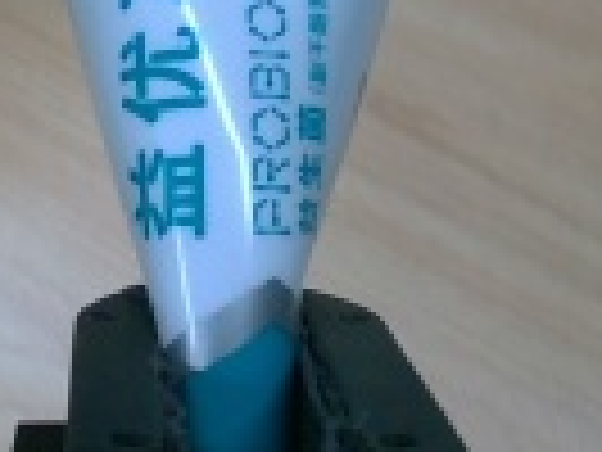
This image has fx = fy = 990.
Where along the depth axis is the toothpaste tube located at column 242, row 106, counting from the camera in m? Just the number. Answer: 0.087
0.2m — is point column 210, row 24 closer than that to the camera? Answer: yes
How far away from the viewer does point column 79, row 169 sit in m? Just the number. Answer: 0.241
Can you tell how far point column 11, row 354 is from the camera in m? Just the number. Answer: 0.220
Please tell me the depth of point column 264, row 128 as seen from the camera. Measure in m. Just the number. Answer: 0.087
How far into the scene is point column 169, row 110, counting from the camera in m? Just the number. Answer: 0.086
Is the distance from the camera to point column 423, row 264 greater than the distance to point column 169, row 368? Answer: yes
